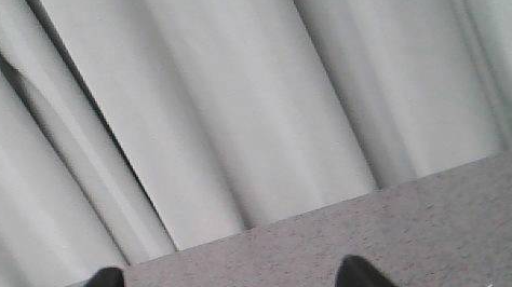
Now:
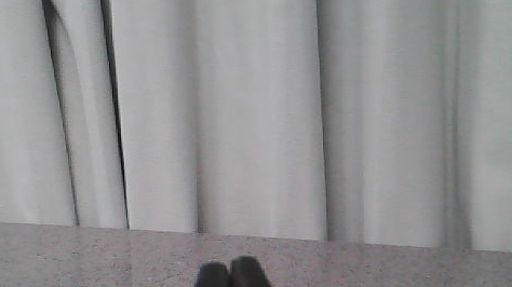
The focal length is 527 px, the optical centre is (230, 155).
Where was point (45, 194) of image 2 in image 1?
[87, 248]
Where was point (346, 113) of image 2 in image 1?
[346, 55]
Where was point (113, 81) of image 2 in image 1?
[100, 116]
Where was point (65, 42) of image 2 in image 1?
[37, 98]
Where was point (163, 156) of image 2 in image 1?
[180, 171]
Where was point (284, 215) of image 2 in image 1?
[323, 181]
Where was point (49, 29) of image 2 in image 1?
[21, 95]
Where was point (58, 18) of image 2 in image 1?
[24, 79]
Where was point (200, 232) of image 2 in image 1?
[248, 229]
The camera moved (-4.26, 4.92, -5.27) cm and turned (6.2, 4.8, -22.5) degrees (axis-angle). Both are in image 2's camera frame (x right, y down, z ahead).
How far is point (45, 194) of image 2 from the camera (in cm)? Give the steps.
Match in image 1: (87, 248)
Lens distortion: small
With the camera's turn undone = (87, 248) rotated by (-6.2, -4.8, 22.5) degrees = (-2, 236)
Disparity in x = -2 - 45 = -47 px
Pixels from centre = -2 - 230 = -232 px
Depth = (focal length · move right - pixels from centre · move ahead) / disparity = (527 · (-4.26) - (-232) · (-5.27)) / (-47) = (-2245.02 - 1222.64) / (-47) = -3467.66 / (-47) = 73.8 cm
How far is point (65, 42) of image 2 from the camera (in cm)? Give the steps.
Match in image 1: (37, 98)
Lens distortion: small
With the camera's turn undone = (37, 98) rotated by (-6.2, -4.8, 22.5) degrees = (16, 74)
Disparity in x = 16 - 65 = -49 px
Pixels from centre = 16 - 230 = -214 px
Depth = (focal length · move right - pixels from centre · move ahead) / disparity = (527 · (-4.26) - (-214) · (-5.27)) / (-49) = (-2245.02 - 1127.78) / (-49) = -3372.8 / (-49) = 68.8 cm
